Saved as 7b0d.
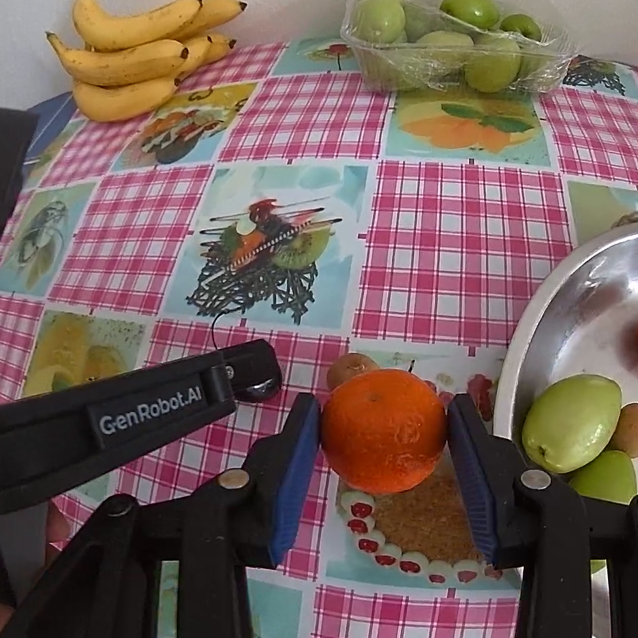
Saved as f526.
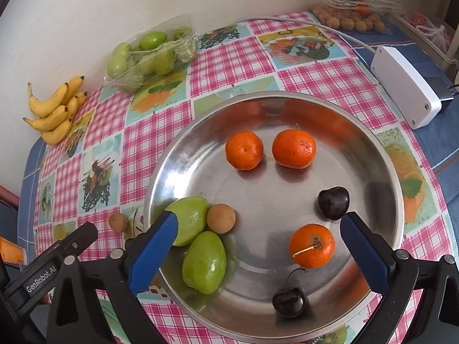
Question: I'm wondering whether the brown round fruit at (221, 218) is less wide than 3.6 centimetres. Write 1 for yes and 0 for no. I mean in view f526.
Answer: 1

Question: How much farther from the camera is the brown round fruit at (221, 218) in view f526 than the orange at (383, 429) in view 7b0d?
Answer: 5.2 centimetres

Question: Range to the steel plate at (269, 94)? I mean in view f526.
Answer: About 19.8 centimetres

